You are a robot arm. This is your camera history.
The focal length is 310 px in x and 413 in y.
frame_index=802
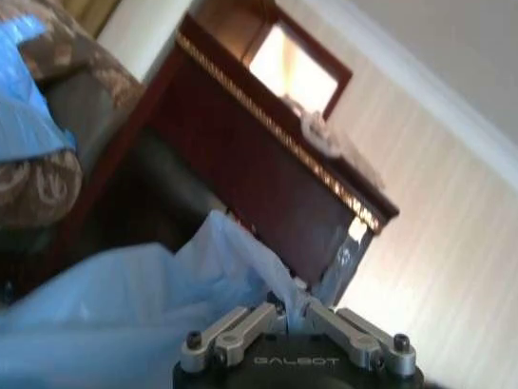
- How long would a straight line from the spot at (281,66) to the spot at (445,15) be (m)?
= 1.30
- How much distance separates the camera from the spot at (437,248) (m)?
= 2.39
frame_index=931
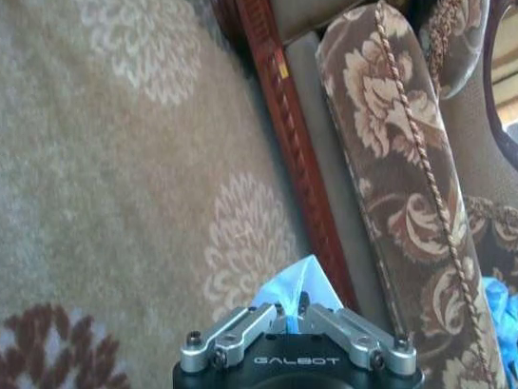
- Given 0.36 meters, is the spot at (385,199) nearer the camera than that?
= nope
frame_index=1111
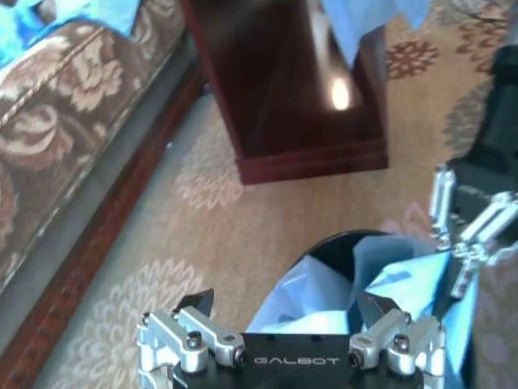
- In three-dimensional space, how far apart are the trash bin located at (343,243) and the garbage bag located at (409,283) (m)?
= 0.14
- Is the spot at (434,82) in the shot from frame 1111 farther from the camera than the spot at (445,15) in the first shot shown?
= nope
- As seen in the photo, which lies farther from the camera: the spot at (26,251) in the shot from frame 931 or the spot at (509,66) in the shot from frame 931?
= spot at (509,66) in the shot from frame 931
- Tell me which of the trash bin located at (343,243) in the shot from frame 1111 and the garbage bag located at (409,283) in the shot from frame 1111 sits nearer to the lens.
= garbage bag
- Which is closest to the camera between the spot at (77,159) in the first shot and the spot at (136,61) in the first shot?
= spot at (77,159) in the first shot
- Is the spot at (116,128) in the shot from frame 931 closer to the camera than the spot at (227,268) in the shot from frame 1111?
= yep
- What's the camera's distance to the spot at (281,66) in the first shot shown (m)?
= 2.79
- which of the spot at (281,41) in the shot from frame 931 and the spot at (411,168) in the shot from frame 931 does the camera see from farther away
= spot at (281,41) in the shot from frame 931
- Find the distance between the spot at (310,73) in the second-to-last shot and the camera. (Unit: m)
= 0.76
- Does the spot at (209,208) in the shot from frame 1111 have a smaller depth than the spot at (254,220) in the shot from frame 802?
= nope
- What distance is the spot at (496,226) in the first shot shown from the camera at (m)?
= 2.35
